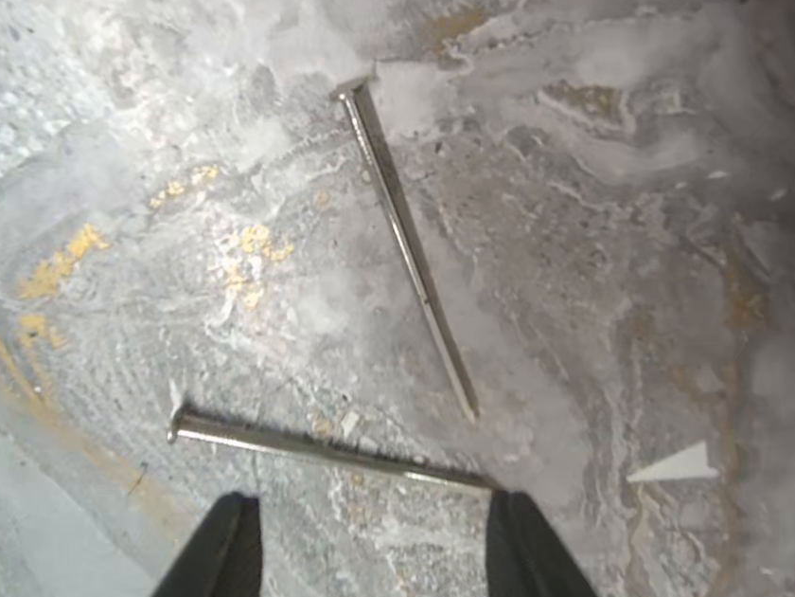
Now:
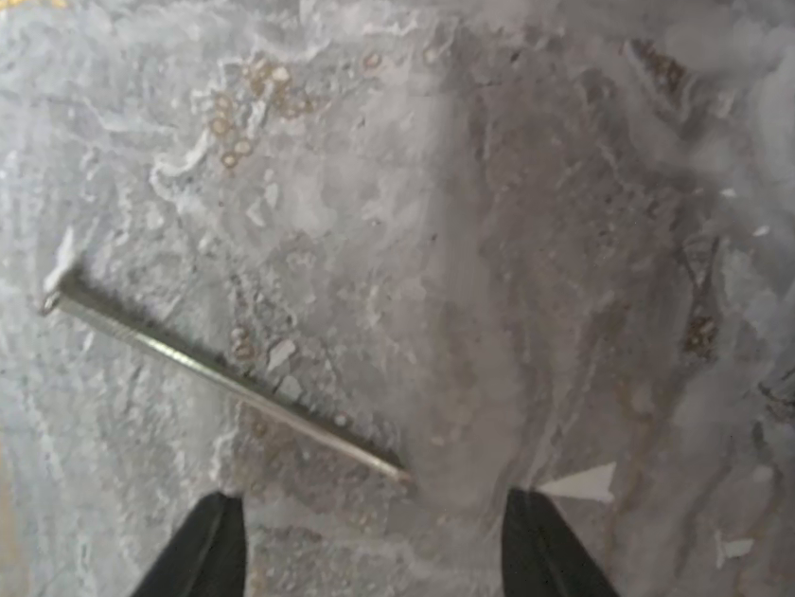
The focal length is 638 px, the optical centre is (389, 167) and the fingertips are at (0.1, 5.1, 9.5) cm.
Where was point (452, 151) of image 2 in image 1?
[417, 237]
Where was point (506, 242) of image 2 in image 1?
[500, 289]
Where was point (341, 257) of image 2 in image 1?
[364, 343]
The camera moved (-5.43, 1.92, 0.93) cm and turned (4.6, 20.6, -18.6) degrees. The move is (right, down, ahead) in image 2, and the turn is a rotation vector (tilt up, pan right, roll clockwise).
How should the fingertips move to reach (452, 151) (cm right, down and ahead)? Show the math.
Match in image 1: (417, 237)
Lens distortion: small
Without the rotation = (417, 237) rotated by (-4.6, -20.6, 18.6) degrees = (148, 261)
Parallax in x = 148 − 452 = -304 px
Pixels from centre = 148 − 389 = -241 px
Depth = (focal length × move right − pixels from centre × move ahead) / parallax = (638 × (-5.43) − (-241) × 0.93) / (-304) = (-3464.34 − (-224.13)) / (-304) = -3240.21 / (-304) = 10.7 cm
Right of the camera = (x − centre x) × depth / focal length = (452 − 389) × 10.7 / 638 = 1.1 cm
Down from the camera = (y − centre y) × depth / focal length = (151 − 167) × 10.7 / 638 = -0.3 cm
From the fingertips = (right, down, depth) − fingertips = (1.1, -0.3, 10.7) − (0.1, 5.1, 9.5) = (1.0, -5.4, 1.2) cm
Would closing now pinch that exact spot? no
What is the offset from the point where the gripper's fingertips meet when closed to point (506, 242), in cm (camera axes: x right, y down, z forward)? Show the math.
Match in image 1: (500, 289)
Lens distortion: small
Without the rotation = (500, 289) rotated by (-4.6, -20.6, 18.6) degrees = (217, 337)
Parallax in x = 217 − 506 = -289 px
Pixels from centre = 217 − 389 = -172 px
Depth = (focal length × move right − pixels from centre × move ahead) / parallax = (638 × (-5.43) − (-172) × 0.93) / (-289) = (-3464.34 − (-159.96)) / (-289) = -3304.38 / (-289) = 11.4 cm
Right of the camera = (x − centre x) × depth / focal length = (506 − 389) × 11.4 / 638 = 2.1 cm
Down from the camera = (y − centre y) × depth / focal length = (242 − 167) × 11.4 / 638 = 1.3 cm
From the fingertips = (right, down, depth) − fingertips = (2.1, 1.3, 11.4) − (0.1, 5.1, 9.5) = (2.0, -3.8, 1.9) cm
Would closing now pinch that exact spot? no
